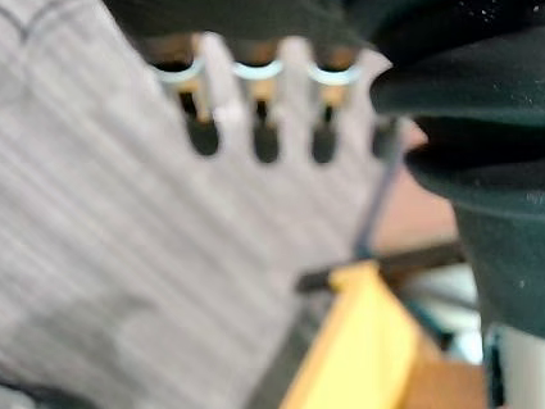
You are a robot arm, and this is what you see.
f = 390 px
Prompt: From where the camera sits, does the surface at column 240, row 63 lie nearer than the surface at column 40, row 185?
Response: yes

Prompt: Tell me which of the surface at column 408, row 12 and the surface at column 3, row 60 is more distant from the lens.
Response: the surface at column 3, row 60

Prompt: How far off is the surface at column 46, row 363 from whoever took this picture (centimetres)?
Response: 48.8 cm

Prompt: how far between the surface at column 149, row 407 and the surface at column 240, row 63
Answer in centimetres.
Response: 56.9 cm

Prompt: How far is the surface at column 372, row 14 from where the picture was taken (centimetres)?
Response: 6.2 cm

